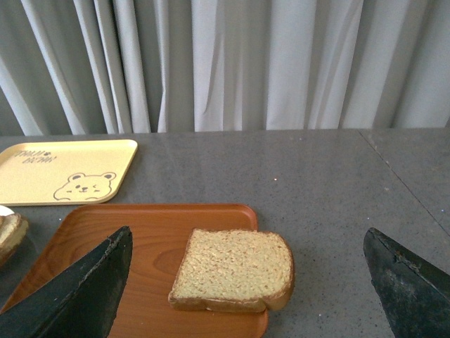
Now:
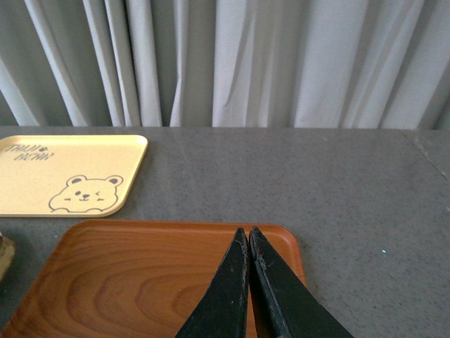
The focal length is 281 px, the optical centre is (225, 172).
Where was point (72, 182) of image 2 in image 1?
[73, 178]
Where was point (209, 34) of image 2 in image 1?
[188, 53]
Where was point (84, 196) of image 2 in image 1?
[83, 188]
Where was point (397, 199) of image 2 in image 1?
[345, 183]
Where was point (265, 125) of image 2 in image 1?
[240, 129]
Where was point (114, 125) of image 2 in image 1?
[109, 133]
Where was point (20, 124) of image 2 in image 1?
[26, 134]
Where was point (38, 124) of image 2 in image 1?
[42, 134]
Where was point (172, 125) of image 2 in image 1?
[159, 131]
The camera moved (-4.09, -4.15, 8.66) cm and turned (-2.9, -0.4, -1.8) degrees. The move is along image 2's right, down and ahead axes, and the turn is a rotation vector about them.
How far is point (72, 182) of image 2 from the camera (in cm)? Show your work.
In image 1: (73, 178)
Lens distortion: small
Without the rotation = (73, 178) rotated by (2.9, 0.4, 1.8) degrees = (76, 159)
Parallax in y = 159 - 182 = -23 px
Pixels from centre = 159 - 172 = -13 px
Depth = (focal length * move down - pixels from centre * move ahead) / parallax = (281 * (-4.15) - (-13) * 8.66) / (-23) = (-1166.15 - (-112.58)) / (-23) = -1053.57 / (-23) = 45.8 cm
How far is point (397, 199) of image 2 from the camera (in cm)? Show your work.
In image 1: (345, 183)
Lens distortion: small
Without the rotation = (345, 183) rotated by (2.9, 0.4, 1.8) degrees = (347, 173)
Parallax in x = 347 - 397 = -50 px
Pixels from centre = 347 - 225 = 122 px
Depth = (focal length * move right - pixels from centre * move ahead) / parallax = (281 * (-4.09) - 122 * 8.66) / (-50) = (-1149.29 - 1056.52) / (-50) = -2205.81 / (-50) = 44.1 cm
